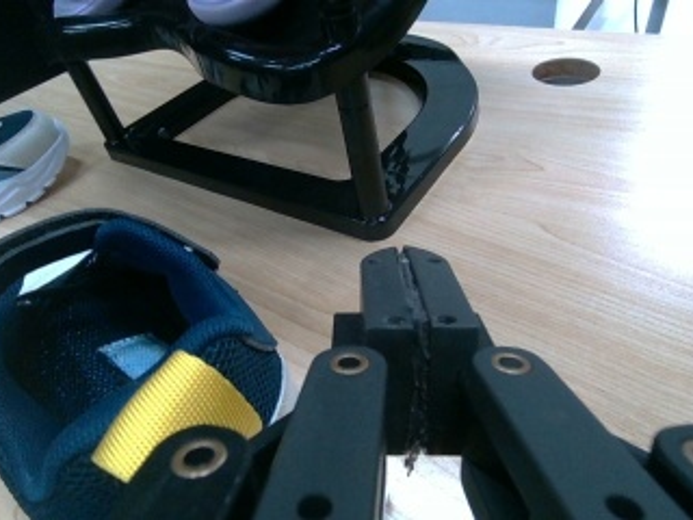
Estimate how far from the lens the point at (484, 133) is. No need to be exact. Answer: approx. 32 cm
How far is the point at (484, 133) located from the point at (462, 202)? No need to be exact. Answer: approx. 8 cm
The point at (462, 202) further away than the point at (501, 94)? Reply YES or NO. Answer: NO
